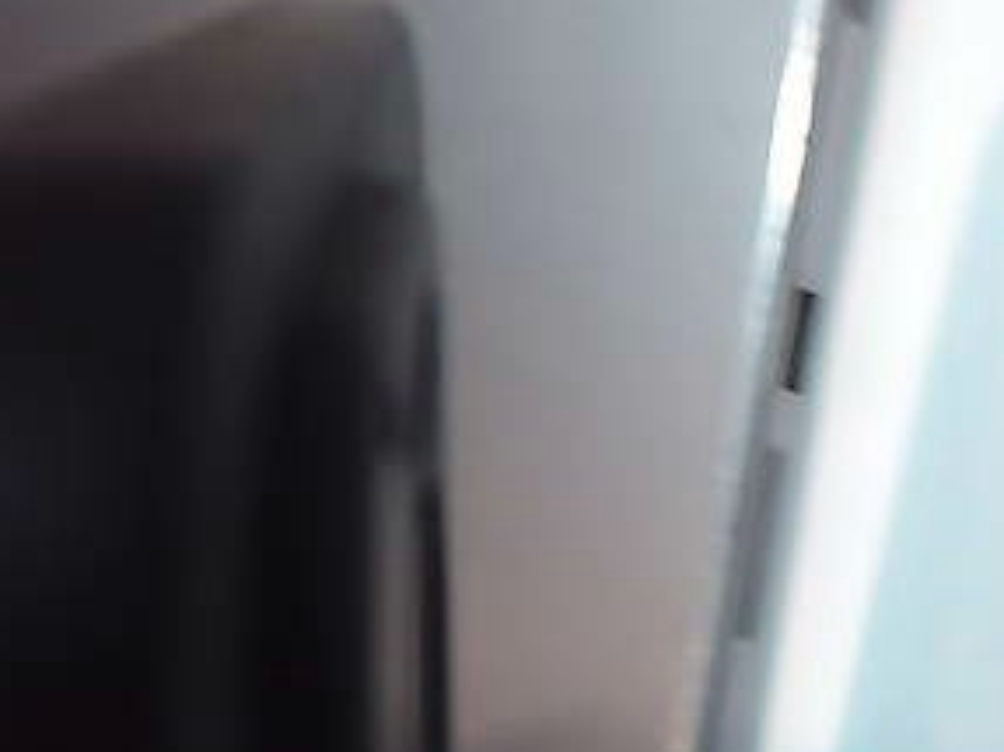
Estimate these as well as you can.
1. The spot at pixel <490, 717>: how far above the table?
Its height is 17 mm.
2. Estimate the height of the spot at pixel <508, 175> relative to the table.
Its height is 18 mm.
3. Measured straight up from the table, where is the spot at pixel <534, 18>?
It's 18 mm up.
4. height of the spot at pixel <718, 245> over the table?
Its height is 18 mm.
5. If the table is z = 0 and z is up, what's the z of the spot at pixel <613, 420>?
Its height is 18 mm.
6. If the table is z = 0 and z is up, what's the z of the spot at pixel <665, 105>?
It's 18 mm up.
